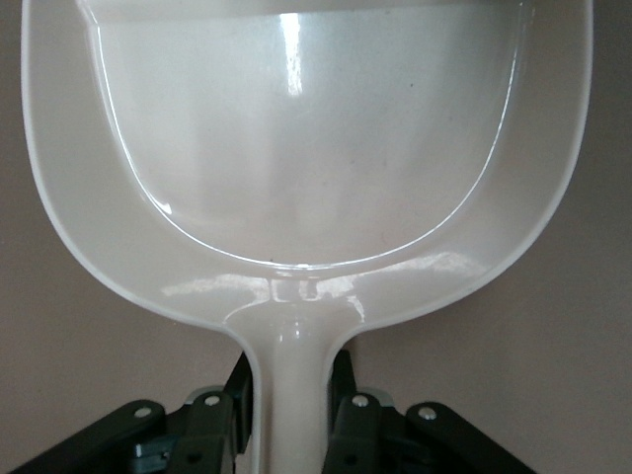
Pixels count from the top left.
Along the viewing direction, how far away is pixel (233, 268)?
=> 0.189 m
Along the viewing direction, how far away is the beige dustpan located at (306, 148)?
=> 0.194 m
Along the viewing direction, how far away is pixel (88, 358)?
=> 0.214 m
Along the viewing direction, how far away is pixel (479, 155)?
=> 0.188 m
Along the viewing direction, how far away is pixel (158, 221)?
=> 0.195 m
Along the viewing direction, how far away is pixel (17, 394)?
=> 0.218 m
